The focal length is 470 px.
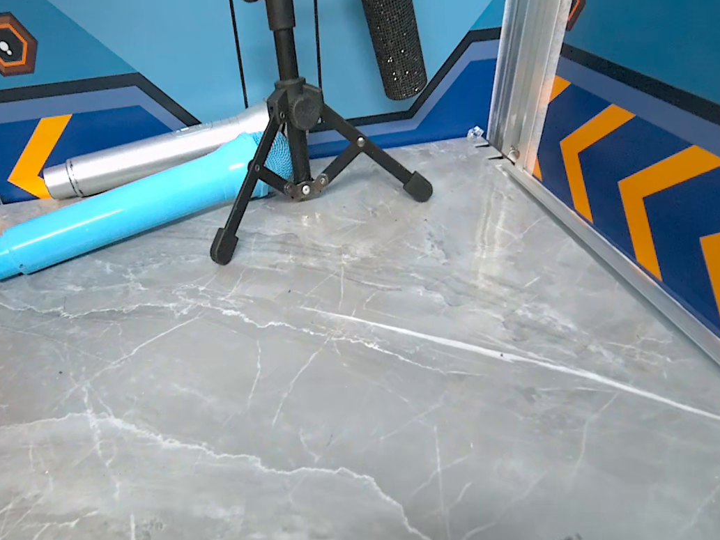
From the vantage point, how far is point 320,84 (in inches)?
18.44

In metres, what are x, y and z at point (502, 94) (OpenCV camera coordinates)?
(0.140, -0.163, 0.501)

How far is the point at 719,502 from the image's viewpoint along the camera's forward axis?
0.633 ft

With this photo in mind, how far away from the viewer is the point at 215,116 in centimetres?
46.0

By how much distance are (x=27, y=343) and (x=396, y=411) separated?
0.220 meters

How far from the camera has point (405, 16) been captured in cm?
40.4

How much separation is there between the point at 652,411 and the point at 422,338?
4.41 inches

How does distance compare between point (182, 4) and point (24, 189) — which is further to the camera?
point (24, 189)

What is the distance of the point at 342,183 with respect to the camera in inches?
16.40

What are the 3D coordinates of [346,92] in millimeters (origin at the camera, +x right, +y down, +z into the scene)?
(-16, -163, 479)

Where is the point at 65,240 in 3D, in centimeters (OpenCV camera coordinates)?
(-21.0, -2.0, 31.8)

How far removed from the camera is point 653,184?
37.4 centimetres

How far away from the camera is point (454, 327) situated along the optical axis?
0.897 feet

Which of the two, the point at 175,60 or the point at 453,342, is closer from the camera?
the point at 453,342

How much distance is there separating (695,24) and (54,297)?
0.445 m

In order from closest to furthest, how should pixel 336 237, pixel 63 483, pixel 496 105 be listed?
pixel 63 483
pixel 336 237
pixel 496 105

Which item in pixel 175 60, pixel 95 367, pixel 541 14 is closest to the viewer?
pixel 95 367

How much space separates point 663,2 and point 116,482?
17.04 inches

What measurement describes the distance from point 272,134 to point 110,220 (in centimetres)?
13.2

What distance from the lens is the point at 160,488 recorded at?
0.192 meters

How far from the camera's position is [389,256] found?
1.081 feet

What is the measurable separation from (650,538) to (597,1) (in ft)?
1.254
